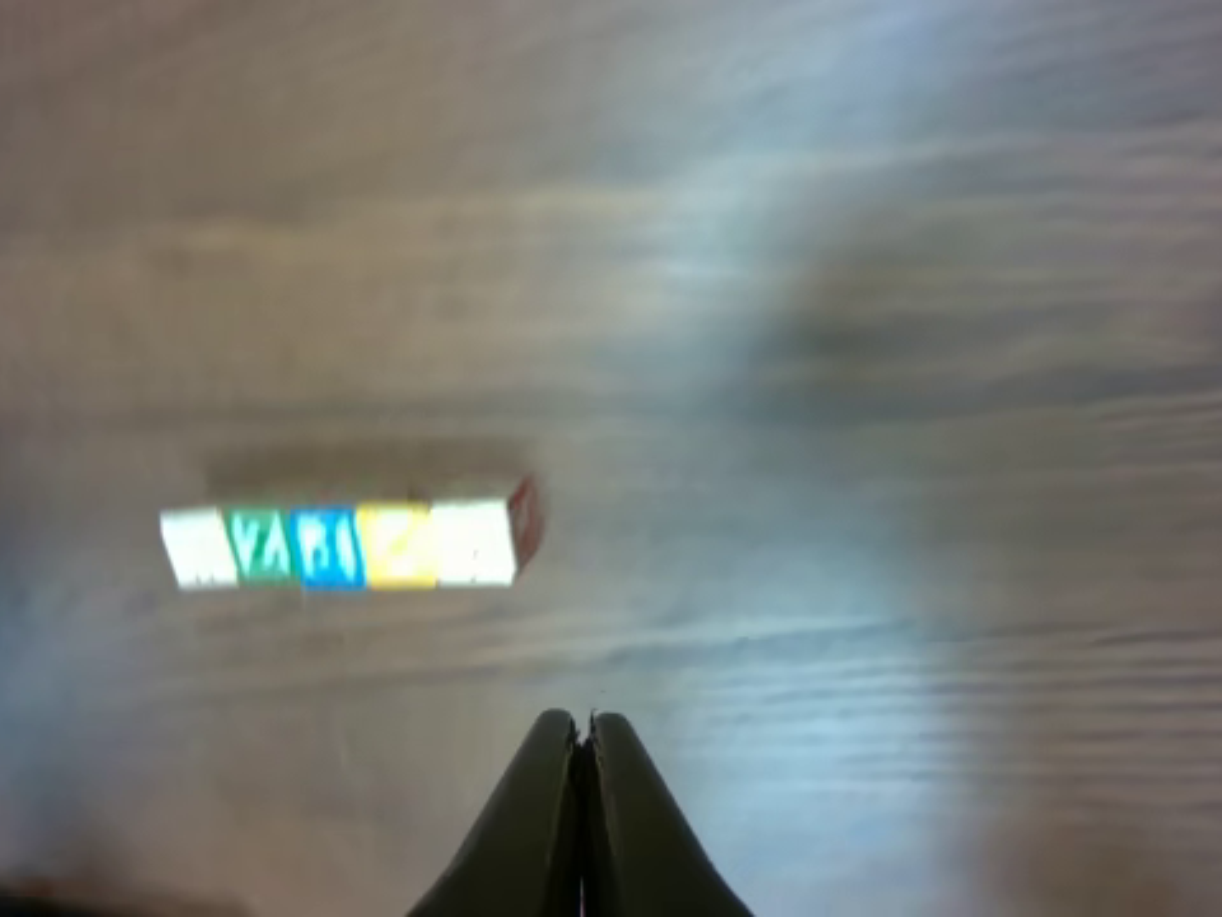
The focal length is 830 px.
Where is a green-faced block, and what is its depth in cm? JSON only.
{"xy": [260, 543], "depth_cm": 32.8}
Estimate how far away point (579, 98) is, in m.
0.274
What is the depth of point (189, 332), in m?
0.343
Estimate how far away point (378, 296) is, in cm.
31.5
